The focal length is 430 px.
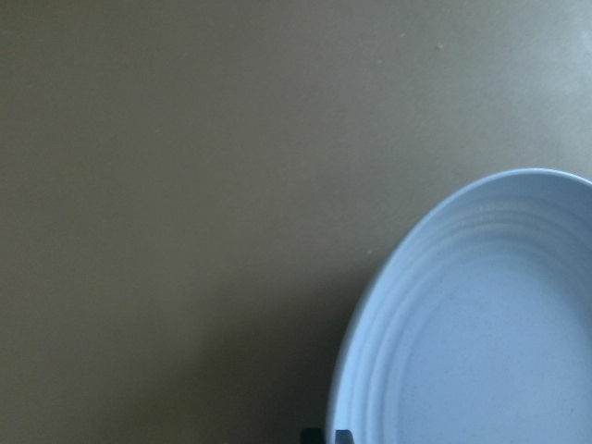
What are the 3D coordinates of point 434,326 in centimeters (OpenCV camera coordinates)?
(6.2, 4.6, 19.5)

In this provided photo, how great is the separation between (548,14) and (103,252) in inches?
11.12

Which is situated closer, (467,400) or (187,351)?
(187,351)

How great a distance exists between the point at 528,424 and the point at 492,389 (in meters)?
0.03

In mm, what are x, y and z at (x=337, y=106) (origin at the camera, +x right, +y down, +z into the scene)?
(20, -57, 208)

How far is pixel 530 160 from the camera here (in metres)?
0.24

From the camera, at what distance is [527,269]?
21.6 cm

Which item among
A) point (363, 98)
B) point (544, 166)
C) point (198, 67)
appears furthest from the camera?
point (544, 166)

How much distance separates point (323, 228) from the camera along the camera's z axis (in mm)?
196

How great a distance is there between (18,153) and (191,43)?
0.279 ft

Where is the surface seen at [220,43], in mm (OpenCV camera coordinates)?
(-35, -83, 197)

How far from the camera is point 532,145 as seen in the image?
9.38 inches

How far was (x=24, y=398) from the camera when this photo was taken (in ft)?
0.50

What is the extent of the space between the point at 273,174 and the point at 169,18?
8.4cm

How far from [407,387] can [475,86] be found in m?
0.16

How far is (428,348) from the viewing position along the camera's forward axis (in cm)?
19.3

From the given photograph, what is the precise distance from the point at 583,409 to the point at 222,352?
18.5 centimetres

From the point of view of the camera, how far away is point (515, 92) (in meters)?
0.24

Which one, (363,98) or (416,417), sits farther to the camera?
(363,98)

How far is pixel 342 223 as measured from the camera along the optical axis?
199mm

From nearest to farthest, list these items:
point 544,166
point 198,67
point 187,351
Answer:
point 187,351, point 198,67, point 544,166

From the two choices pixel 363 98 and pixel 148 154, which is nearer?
pixel 148 154

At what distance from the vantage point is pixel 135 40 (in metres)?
0.19
